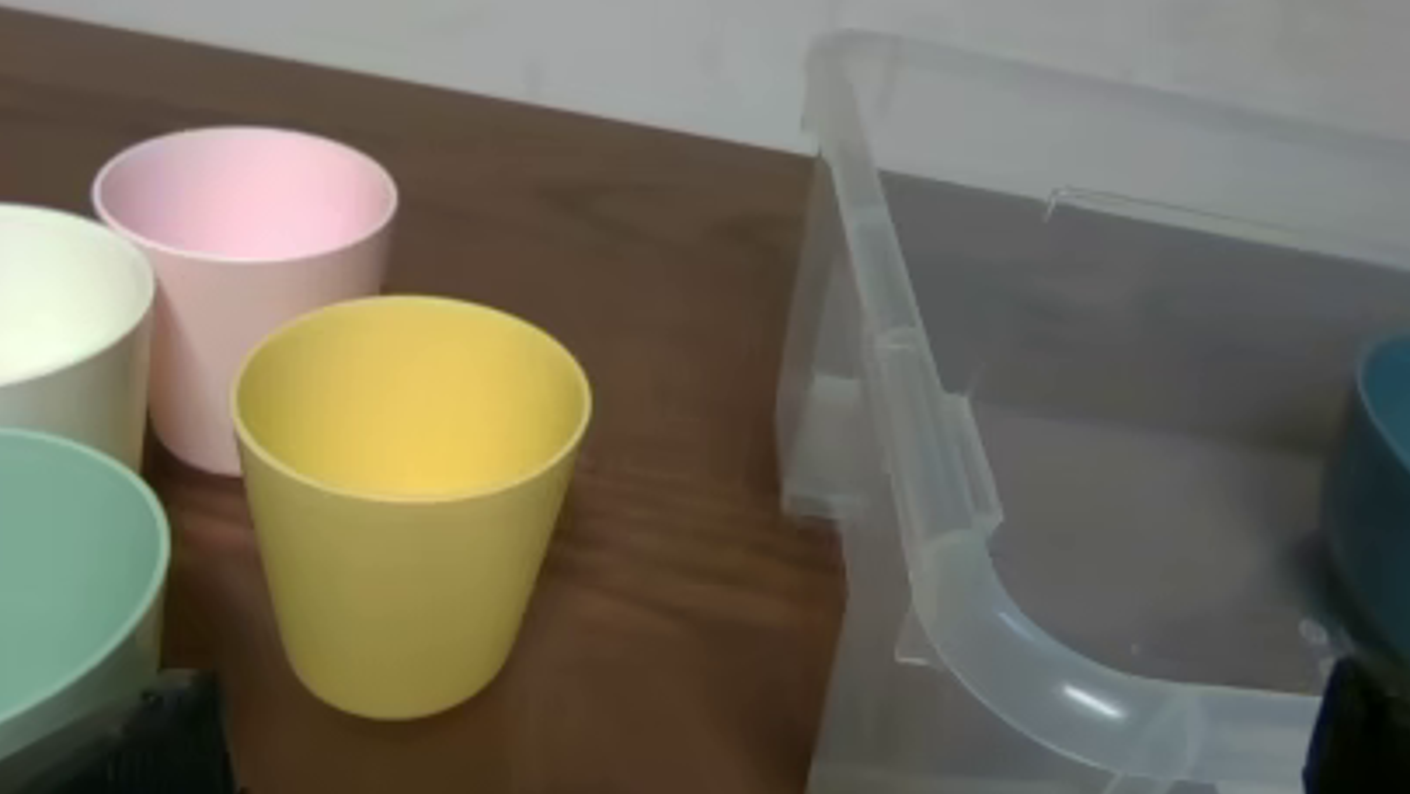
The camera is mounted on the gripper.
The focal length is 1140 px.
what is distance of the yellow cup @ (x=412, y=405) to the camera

11.5 inches

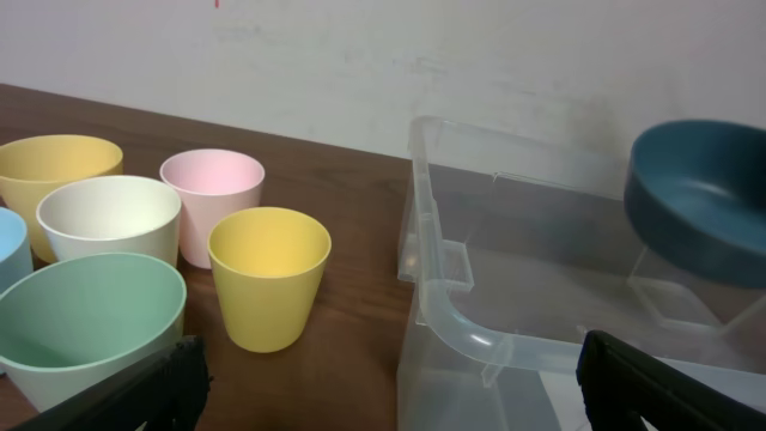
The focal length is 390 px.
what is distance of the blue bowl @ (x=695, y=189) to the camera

13.7 inches

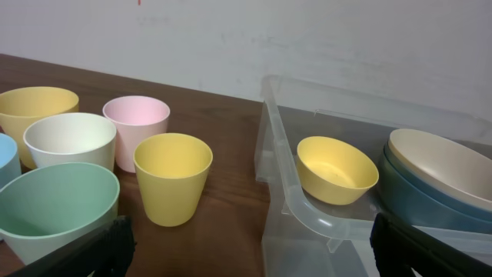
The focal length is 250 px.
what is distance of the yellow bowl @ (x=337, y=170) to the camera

16.1 inches

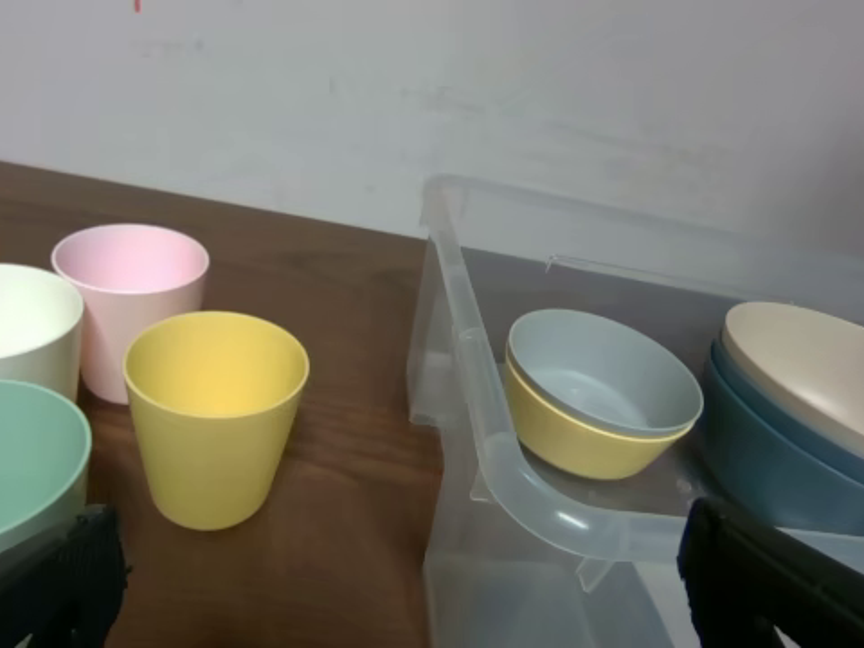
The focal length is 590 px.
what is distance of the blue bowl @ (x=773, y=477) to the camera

12.5 inches

